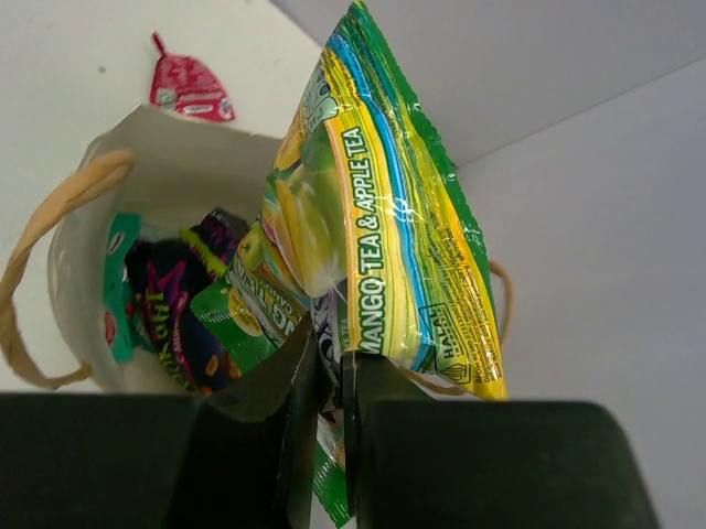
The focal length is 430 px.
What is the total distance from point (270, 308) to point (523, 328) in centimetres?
32.5

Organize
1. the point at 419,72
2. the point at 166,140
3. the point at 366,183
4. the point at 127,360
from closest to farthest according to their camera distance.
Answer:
the point at 366,183
the point at 166,140
the point at 127,360
the point at 419,72

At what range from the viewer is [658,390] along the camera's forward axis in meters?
0.30

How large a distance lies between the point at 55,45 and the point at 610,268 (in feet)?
1.85

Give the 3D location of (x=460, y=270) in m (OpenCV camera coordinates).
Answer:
(0.029, 0.000, 0.117)

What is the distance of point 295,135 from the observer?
0.454ft

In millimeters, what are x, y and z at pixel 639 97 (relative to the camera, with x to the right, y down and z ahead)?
(304, -185, 454)

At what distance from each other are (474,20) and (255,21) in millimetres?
267

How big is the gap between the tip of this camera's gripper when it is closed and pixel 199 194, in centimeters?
19.8

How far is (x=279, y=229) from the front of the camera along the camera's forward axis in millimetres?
139

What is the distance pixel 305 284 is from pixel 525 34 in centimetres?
47.0

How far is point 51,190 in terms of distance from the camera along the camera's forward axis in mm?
403

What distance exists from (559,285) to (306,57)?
0.42 m

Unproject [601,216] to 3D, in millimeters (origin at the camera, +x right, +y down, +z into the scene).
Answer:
(239, -53, 413)

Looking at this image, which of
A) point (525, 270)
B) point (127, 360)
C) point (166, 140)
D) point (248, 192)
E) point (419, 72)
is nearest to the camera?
point (166, 140)

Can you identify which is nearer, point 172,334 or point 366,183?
point 366,183

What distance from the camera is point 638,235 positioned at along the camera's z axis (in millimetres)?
372

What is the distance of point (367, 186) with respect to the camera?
0.377ft

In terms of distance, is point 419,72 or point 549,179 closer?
point 549,179

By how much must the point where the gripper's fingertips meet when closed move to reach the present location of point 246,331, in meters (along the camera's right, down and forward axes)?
(-0.044, 0.012, 0.055)

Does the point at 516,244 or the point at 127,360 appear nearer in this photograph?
the point at 127,360

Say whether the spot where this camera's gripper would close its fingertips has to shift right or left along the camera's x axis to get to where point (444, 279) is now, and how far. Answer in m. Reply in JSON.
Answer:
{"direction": "right", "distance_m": 0.030}

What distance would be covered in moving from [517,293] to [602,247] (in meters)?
0.09

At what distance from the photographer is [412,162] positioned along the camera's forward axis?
12.2 centimetres

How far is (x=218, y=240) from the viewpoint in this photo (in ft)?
0.98

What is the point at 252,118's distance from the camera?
518 millimetres

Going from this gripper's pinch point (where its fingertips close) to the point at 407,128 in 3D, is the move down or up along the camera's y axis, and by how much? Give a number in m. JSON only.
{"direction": "up", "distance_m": 0.058}
